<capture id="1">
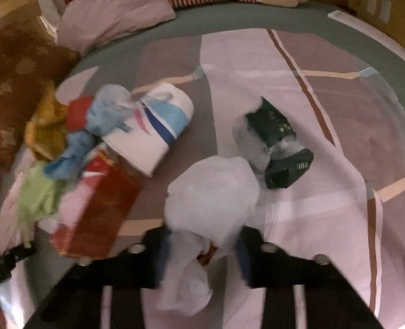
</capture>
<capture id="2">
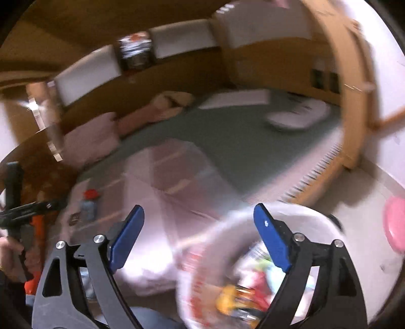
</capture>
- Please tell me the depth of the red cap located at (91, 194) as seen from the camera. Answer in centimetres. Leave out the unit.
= 53
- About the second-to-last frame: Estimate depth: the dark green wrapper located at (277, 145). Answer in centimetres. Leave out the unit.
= 11
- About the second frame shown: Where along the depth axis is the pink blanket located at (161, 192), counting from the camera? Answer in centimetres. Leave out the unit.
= 48
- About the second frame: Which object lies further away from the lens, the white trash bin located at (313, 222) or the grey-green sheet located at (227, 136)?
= grey-green sheet
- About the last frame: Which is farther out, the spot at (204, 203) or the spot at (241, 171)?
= spot at (241, 171)
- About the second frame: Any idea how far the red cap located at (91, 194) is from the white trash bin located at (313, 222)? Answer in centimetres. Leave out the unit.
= 74
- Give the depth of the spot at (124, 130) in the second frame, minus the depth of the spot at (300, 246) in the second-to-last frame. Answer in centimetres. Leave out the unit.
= 99
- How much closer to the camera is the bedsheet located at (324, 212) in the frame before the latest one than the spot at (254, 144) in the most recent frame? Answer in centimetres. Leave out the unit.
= 44
